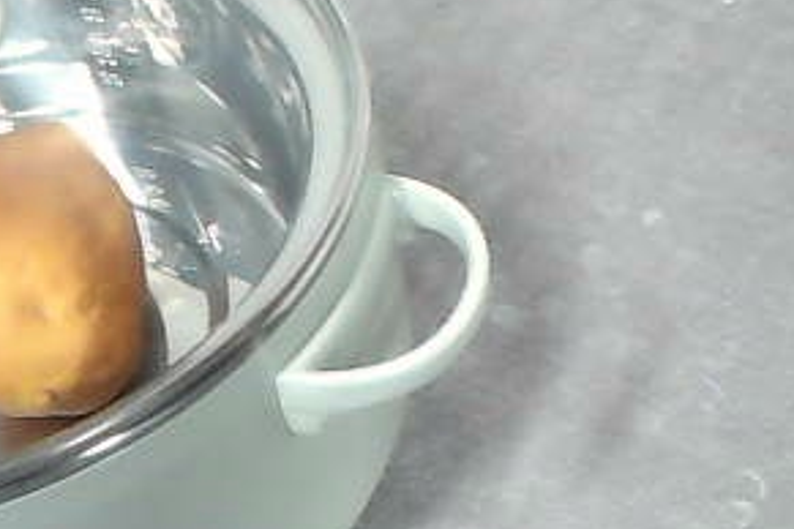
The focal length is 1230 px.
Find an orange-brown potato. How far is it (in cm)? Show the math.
Pixel: (25, 268)
Edge pixels: (28, 129), (28, 415)
Size in the image = 415 - 129 = 286 px
True size ~ 8.4 cm
Depth = focal length * true size / size in the image = 1230 * 8.4 / 286 = 36.1 cm
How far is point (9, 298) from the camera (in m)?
0.332
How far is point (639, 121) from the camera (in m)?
0.517
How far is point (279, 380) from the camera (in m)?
0.290
